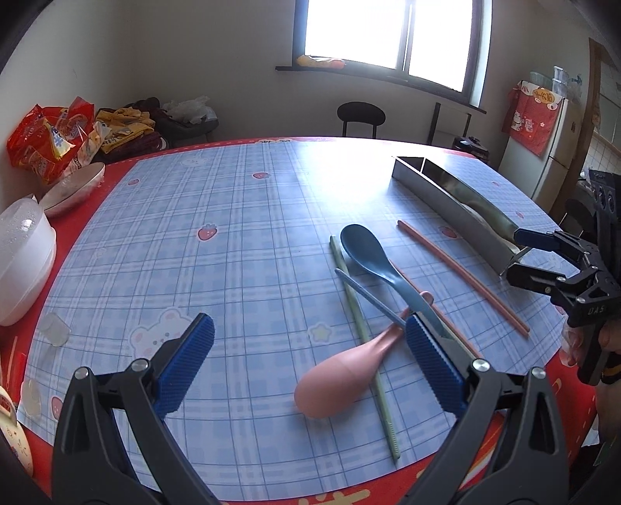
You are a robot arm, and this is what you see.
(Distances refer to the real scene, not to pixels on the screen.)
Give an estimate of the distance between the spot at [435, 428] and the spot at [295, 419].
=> roughly 10.6 cm
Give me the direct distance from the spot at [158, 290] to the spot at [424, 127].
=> I'd say 167.6 cm.
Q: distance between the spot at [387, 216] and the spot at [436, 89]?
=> Roughly 158.5 cm.
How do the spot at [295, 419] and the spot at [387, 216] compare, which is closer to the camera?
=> It's the spot at [295, 419].
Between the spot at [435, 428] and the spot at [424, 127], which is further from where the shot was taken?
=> The spot at [424, 127] is deeper.
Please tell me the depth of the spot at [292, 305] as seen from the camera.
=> It's roughly 20.4 cm from the lens.
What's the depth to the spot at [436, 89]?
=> The depth is 121.0 cm.
